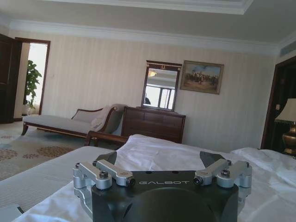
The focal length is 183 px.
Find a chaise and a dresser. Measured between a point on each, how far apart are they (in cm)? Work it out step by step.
Chaise: at (70, 122), depth ≈ 355.3 cm
Dresser: at (152, 123), depth ≈ 337.7 cm
Gap in the image plane ≈ 161.5 cm
Depth gap = 355.3 - 337.7 = 17.6 cm
Distance = √(gap in the image plane² + depth gap²) = √(161.5² + 17.6²) = 162.5 cm
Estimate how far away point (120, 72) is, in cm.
395.8
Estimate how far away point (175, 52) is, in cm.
377.1
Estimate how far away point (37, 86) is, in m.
4.669
